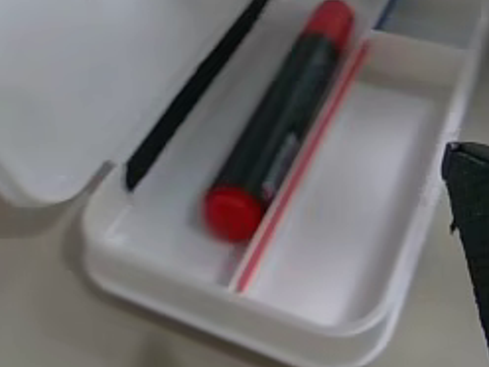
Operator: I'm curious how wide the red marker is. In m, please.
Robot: 0.017
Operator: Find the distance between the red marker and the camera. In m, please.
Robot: 0.219
